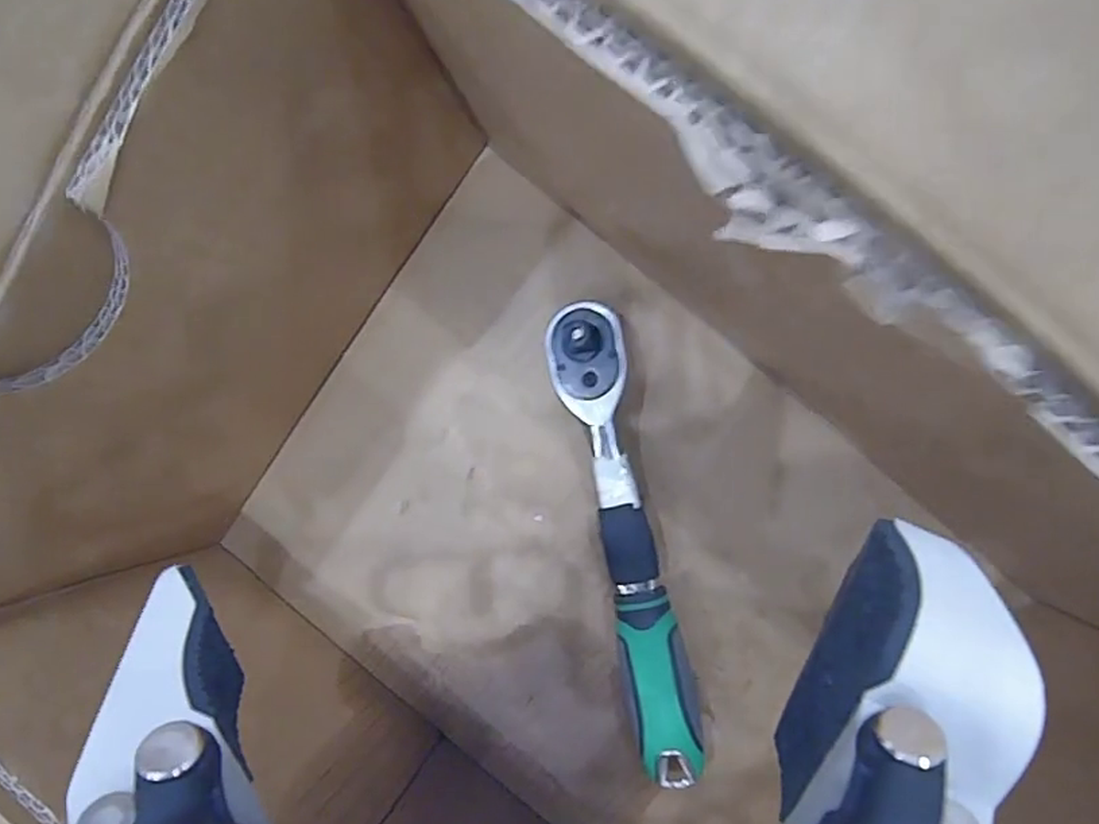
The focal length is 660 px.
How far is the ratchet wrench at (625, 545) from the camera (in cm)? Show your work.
Physical span ≈ 19.7 cm
Edges: (576, 304), (676, 789)
Span in the image = √((676 - 576)² + (789 - 304)²) = 495 px
Depth = focal length × physical span / span in the image = 660 × 19.7 / 495 = 26.3 cm
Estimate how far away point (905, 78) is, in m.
0.09
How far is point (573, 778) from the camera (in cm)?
29.8
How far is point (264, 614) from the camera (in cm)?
28.6
